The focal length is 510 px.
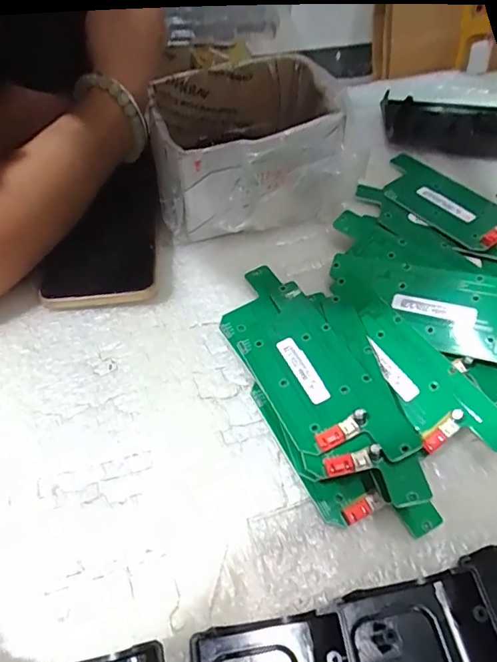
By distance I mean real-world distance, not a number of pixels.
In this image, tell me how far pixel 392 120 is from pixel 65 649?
0.458 meters

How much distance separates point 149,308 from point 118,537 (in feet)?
0.476

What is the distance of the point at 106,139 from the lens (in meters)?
0.354

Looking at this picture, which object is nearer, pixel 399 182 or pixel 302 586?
pixel 302 586

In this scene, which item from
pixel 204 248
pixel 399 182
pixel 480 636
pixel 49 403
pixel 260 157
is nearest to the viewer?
pixel 480 636

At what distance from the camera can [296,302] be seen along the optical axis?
0.328m

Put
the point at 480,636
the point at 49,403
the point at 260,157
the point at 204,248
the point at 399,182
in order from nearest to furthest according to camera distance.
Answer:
the point at 480,636 → the point at 49,403 → the point at 260,157 → the point at 204,248 → the point at 399,182

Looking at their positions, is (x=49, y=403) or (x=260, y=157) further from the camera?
(x=260, y=157)

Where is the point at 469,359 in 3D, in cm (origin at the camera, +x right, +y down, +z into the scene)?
(13.0, 1.7, 30.3)

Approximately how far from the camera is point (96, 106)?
0.346m

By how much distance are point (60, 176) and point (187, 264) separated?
0.332 feet

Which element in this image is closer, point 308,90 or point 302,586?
point 302,586

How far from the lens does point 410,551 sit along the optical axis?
0.261 m

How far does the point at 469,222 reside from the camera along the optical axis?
1.250 feet

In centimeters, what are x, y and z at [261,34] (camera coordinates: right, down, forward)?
(3.2, -74.0, 127.8)

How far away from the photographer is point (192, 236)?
37.2 cm

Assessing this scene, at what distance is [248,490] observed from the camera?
274 mm

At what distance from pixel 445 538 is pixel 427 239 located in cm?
19.6

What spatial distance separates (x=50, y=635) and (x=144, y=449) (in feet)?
0.311

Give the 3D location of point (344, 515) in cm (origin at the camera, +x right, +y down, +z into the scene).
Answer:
(4.9, 9.5, 26.3)

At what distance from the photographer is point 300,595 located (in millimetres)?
246

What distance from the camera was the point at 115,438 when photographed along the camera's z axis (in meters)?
0.289

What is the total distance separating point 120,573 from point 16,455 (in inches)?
3.40
